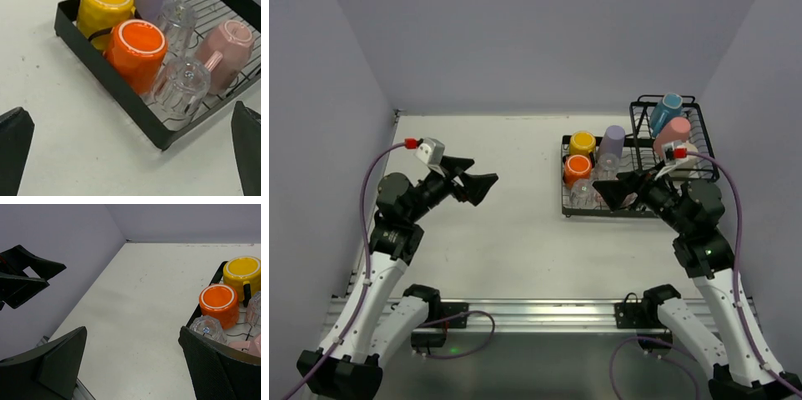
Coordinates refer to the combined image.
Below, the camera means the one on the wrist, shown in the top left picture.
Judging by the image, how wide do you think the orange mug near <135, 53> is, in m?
0.080 meters
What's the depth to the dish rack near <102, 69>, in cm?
52.6 centimeters
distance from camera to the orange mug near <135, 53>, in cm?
48.0 centimeters
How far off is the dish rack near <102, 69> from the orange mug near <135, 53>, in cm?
7.3 centimeters
